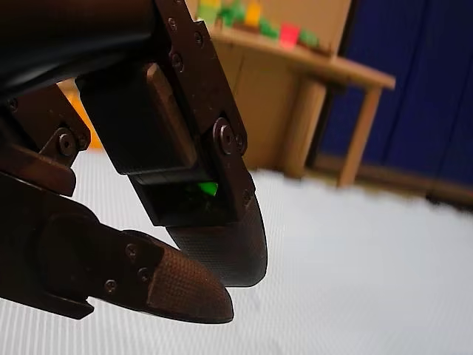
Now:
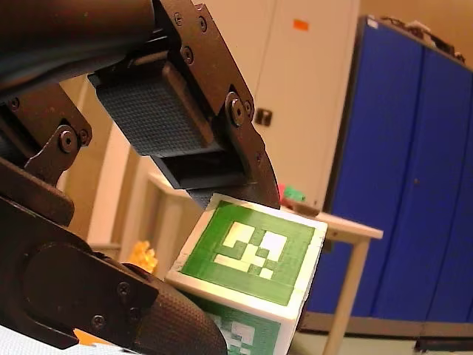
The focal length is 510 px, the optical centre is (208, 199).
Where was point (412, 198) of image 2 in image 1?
[424, 55]
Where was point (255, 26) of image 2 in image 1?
out of view
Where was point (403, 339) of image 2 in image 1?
[413, 194]
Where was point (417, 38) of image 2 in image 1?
out of view
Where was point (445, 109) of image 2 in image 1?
out of view
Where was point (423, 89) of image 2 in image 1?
out of view
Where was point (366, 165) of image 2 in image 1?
[379, 18]
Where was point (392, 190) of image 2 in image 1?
[404, 45]
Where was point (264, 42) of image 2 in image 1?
out of view
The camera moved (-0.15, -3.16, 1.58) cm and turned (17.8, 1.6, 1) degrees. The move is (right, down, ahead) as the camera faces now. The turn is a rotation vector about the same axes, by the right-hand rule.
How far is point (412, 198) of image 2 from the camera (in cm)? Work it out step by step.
Match in image 1: (424, 55)
Lens distortion: too large to triangulate
Depth ≈ 293.1 cm
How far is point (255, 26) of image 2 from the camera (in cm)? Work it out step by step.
Match in image 1: out of view, so can't triangulate
Depth ≈ 255.9 cm
